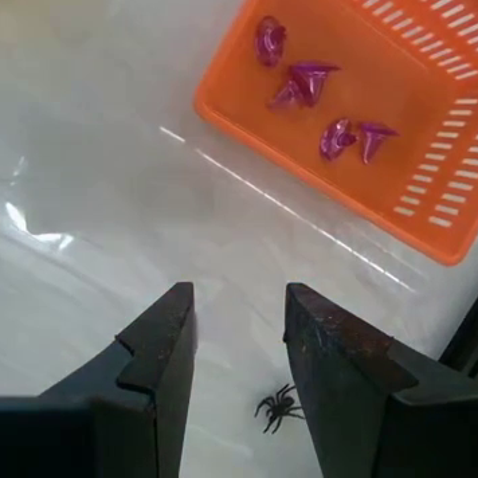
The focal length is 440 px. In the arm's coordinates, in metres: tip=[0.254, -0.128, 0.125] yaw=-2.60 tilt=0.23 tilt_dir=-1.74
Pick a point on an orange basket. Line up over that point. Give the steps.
Orange basket: pixel (454, 74)
Spot straight below the gripper: (191, 223)
Error right in the picture ≈ 0.148 m
Error up in the picture ≈ 0.083 m
Picture right, in the arm's axes = (cos(yaw), sin(yaw)) = (cos(-2.60), sin(-2.60)) = (-0.857, -0.516)
Picture up, in the arm's axes = (-sin(yaw), cos(yaw)) = (0.516, -0.857)
Move = error right × picture right + error up × picture up = 0.148 × (-0.857, -0.516) + 0.083 × (0.516, -0.857) = (-0.084, -0.147) m
Target = tip + move = (0.254, -0.128) + (-0.084, -0.147) = (0.170, -0.275) m
Distance to move = √((-0.084)² + (-0.147)²) = 0.169 m
Lined up already (within 0.02 m)? 0.169 ≥ 0.02, so no
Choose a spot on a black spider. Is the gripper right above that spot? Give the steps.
Black spider: pixel (281, 403)
Spot straight below the gripper: (191, 223)
Error right in the picture ≈ 0.056 m
Error up in the picture ≈ -0.114 m
Picture right, in the arm's axes = (cos(yaw), sin(yaw)) = (cos(-2.60), sin(-2.60)) = (-0.857, -0.516)
Picture up, in the arm's axes = (-sin(yaw), cos(yaw)) = (0.516, -0.857)
Move = error right × picture right + error up × picture up = 0.056 × (-0.857, -0.516) + (-0.114) × (0.516, -0.857) = (-0.107, 0.069) m
Target = tip + move = (0.254, -0.128) + (-0.107, 0.069) = (0.147, -0.059) m
Distance to move = √((-0.107)² + 0.069²) = 0.127 m
Lined up (within 0.02 m)? 0.127 ≥ 0.02, so no
